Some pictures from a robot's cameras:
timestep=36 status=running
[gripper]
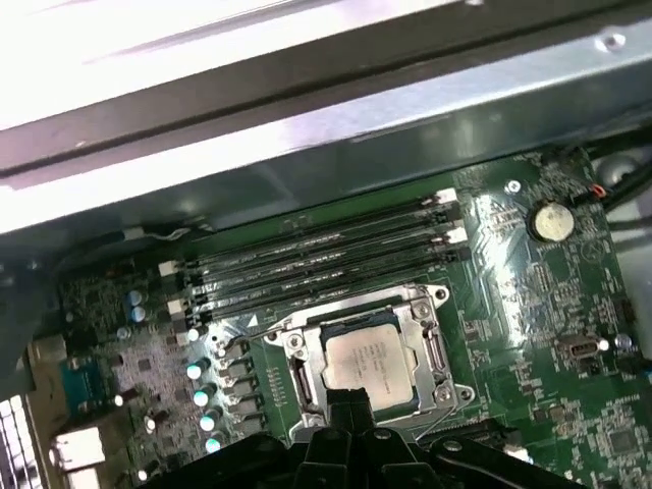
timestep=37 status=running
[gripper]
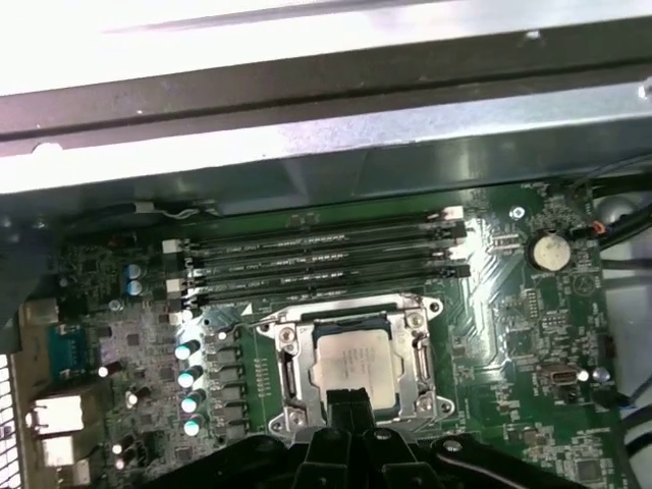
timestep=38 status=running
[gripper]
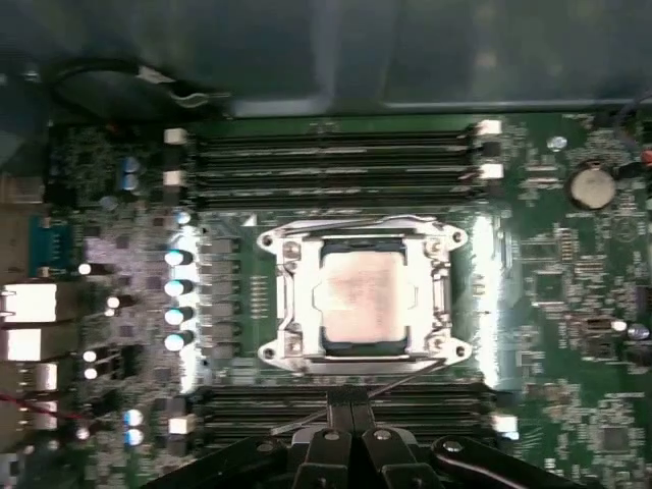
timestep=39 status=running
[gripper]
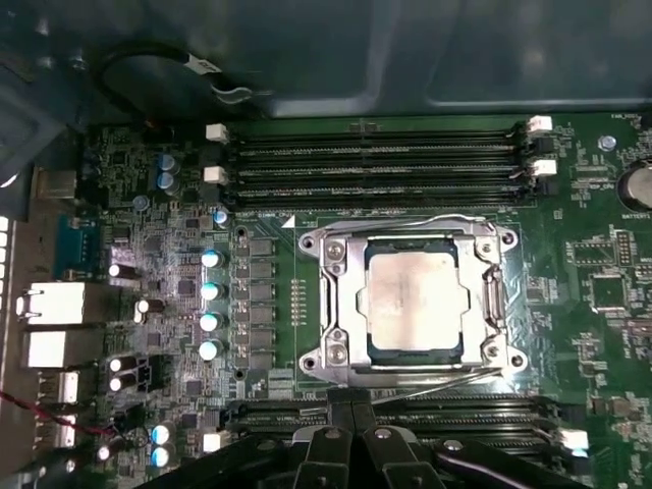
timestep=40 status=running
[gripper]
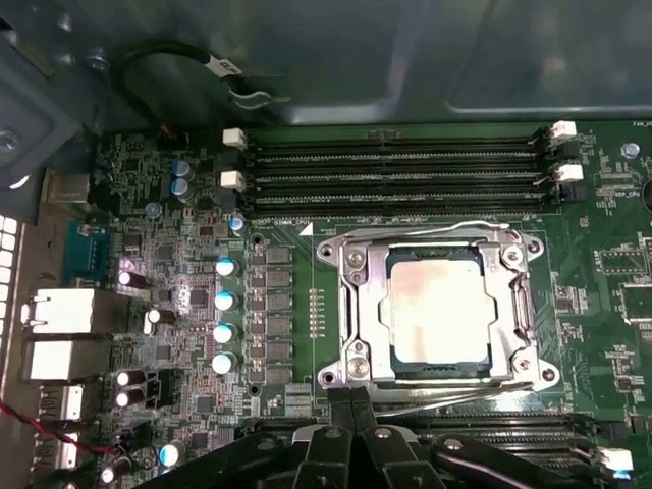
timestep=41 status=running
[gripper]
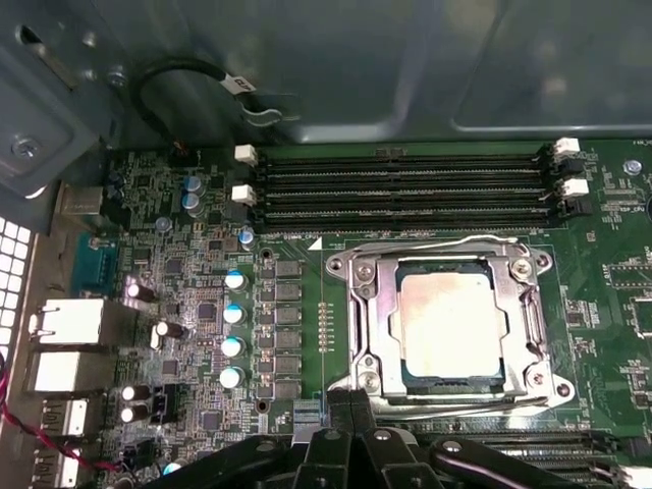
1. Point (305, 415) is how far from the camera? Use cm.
16.7 cm.
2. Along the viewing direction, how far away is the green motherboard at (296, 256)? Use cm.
18.7 cm.
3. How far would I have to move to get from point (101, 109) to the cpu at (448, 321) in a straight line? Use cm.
16.1 cm.
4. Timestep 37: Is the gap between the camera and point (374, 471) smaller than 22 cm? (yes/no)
Yes.
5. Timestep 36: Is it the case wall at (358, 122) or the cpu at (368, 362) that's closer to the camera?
The case wall.
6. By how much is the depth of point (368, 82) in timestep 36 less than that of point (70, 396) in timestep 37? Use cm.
12.4 cm.
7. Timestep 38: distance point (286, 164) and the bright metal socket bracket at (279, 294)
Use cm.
6.5 cm.
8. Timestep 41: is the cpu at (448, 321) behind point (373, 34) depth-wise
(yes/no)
Yes.
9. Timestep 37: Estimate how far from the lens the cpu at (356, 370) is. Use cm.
21.5 cm.
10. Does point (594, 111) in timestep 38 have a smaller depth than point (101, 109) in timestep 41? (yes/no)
No.
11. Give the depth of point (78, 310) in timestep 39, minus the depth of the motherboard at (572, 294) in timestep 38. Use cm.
-3.7 cm.
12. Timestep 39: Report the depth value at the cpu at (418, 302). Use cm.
17.9 cm.
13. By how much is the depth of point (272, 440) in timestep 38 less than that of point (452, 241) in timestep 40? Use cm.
7.5 cm.
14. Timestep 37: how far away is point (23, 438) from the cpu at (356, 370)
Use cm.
16.4 cm.
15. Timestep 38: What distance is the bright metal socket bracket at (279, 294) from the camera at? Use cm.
19.8 cm.
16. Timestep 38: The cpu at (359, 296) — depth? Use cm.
19.3 cm.
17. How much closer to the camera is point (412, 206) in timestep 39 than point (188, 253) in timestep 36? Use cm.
3.1 cm.
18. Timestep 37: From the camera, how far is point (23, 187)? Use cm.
7.7 cm.
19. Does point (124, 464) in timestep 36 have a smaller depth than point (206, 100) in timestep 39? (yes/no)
No.
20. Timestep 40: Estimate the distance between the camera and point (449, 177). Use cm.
18.9 cm.
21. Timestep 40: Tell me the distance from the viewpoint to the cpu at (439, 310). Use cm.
17.1 cm.
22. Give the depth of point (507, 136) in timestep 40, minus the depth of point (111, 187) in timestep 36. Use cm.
11.8 cm.
